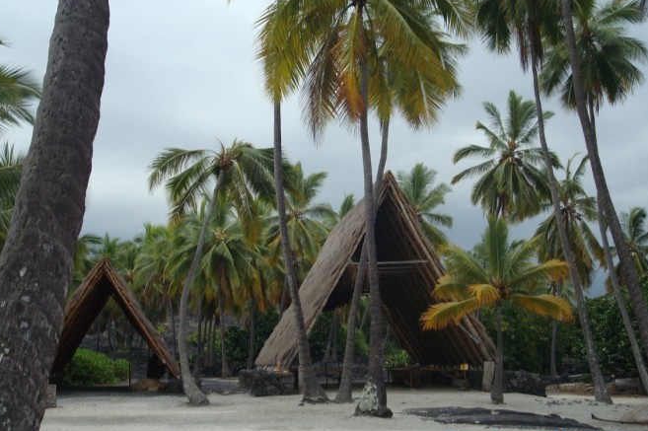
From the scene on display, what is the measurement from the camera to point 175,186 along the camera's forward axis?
63.9 ft

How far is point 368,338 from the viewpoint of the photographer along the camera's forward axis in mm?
49558

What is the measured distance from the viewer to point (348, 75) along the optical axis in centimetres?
1260

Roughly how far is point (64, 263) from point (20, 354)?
0.63 m

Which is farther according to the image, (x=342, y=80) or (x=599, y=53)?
(x=599, y=53)

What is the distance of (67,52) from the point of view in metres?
4.63

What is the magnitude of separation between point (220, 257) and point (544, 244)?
601 inches

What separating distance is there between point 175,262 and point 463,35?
66.8 feet

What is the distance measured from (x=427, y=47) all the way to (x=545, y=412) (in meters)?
8.73

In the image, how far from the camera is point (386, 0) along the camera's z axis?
509 inches

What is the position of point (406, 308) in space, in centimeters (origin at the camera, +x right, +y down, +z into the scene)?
(309, 346, 2500)

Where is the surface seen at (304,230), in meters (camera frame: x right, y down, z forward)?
(-1.05, 0.79, 35.57)

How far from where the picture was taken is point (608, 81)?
61.1 ft

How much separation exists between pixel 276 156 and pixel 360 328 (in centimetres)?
2957

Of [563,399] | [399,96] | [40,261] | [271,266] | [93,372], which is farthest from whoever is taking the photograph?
[271,266]

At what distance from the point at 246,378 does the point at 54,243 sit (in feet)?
64.4

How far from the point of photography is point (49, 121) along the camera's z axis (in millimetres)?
4447

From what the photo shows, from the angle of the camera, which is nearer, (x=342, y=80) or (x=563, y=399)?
(x=342, y=80)

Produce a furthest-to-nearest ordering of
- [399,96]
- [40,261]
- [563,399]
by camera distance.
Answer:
1. [563,399]
2. [399,96]
3. [40,261]

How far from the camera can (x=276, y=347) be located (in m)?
21.7

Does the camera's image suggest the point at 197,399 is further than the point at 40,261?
Yes

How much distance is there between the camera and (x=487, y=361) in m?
21.5

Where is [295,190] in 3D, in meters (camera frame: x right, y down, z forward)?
(-0.81, -0.70, 19.12)
